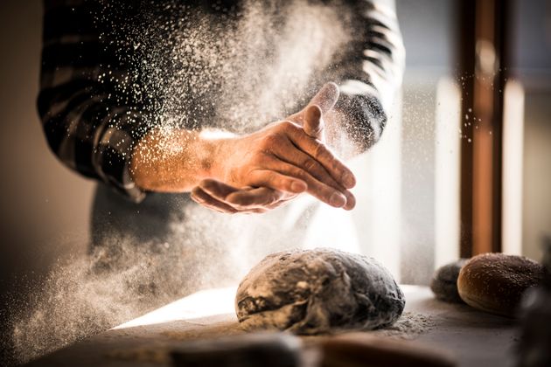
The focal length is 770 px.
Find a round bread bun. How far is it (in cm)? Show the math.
Pixel: (498, 281)
Edge pixels: (457, 289), (543, 273)
Apparent span = sqrt((543 - 457)^2 + (289 - 273)^2) = 87 px
Physical span: about 12.1 cm
Distance from the camera = focal length * physical span / apparent span = 770 * 12.1 / 87 = 107.1 cm
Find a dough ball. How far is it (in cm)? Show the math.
Pixel: (319, 292)
Edge pixels: (237, 292), (403, 295)
Apparent span = sqrt((403 - 237)^2 + (295 - 292)^2) = 166 px
Physical span: about 21.0 cm
Distance from the camera = focal length * physical span / apparent span = 770 * 21.0 / 166 = 97.4 cm
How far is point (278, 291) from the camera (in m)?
0.967
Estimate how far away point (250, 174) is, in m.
1.092
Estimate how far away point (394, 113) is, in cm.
119.9
